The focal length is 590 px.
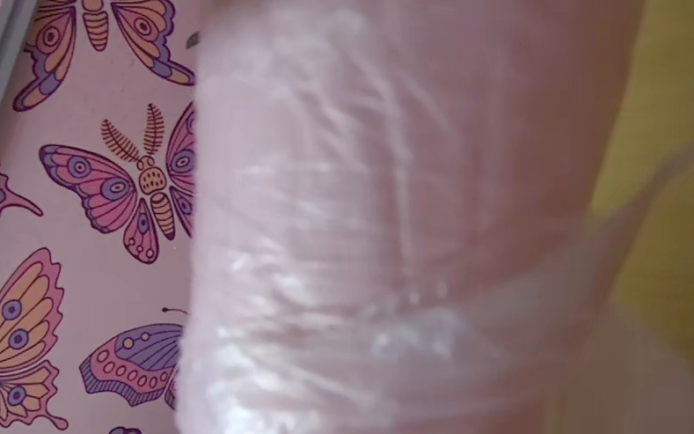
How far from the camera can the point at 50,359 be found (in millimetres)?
666

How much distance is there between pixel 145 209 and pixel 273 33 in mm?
699

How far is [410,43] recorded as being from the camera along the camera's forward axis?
0.169 feet

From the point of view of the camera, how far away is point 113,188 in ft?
2.29

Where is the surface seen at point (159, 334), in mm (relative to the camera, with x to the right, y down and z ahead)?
(-234, 137, 720)

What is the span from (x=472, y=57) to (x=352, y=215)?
0.02 metres

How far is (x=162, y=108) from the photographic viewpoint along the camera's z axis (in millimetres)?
722

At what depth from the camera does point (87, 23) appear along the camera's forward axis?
2.247ft

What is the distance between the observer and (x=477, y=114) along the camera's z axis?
2.02 inches

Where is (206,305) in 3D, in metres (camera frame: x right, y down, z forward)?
(-0.014, 0.008, 0.059)

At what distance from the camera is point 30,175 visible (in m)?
0.66

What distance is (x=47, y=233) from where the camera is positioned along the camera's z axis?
2.184ft

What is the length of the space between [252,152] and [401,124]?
0.56 inches

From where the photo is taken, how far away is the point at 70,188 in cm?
67.6

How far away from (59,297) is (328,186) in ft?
2.32

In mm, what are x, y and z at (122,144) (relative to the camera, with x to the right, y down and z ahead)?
(-265, -77, 702)

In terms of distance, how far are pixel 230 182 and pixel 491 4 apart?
0.03 m
